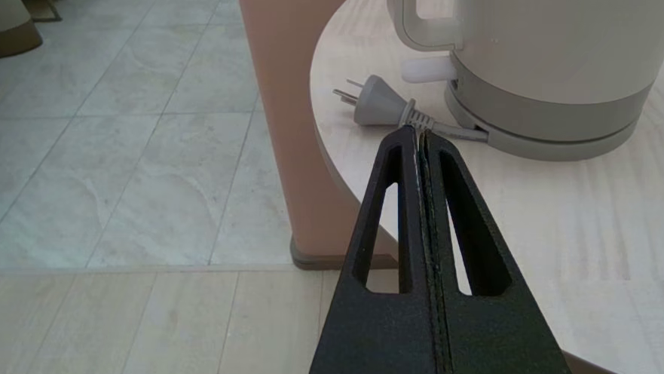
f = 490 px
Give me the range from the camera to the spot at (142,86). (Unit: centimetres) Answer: 172.4 centimetres.
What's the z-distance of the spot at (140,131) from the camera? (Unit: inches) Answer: 61.4 inches.
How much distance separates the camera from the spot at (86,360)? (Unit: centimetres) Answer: 108.2 centimetres.
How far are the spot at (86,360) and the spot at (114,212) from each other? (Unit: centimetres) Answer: 40.0 centimetres.
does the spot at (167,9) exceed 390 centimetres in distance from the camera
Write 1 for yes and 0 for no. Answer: 0
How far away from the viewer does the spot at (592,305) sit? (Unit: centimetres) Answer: 24.7 centimetres.
